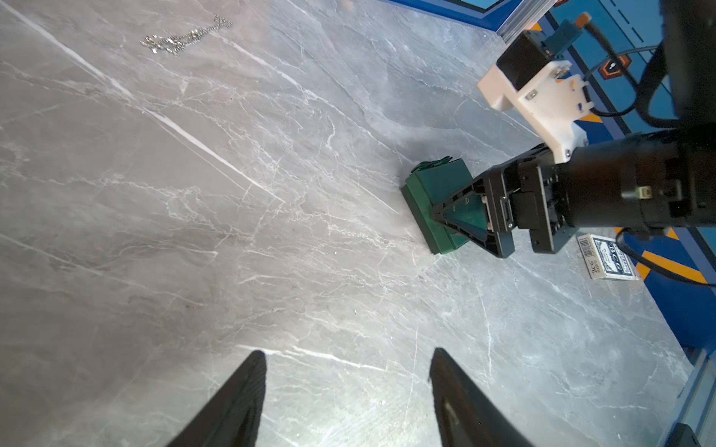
Need depth of the point at (537, 74) from the camera.
184 millimeters.

Need depth of the point at (121, 170) from the camera.
184 millimeters.

Need depth of the point at (429, 301) from the camera.
265 millimeters.

Need depth of the point at (591, 263) from the camera.
411 millimeters.

Need depth of the point at (66, 251) from the camera.
157 millimeters.

Need depth of the point at (513, 413) from the camera.
263 millimeters.

How far away does the point at (134, 417) sit from the point where this was shot?
147 millimeters.

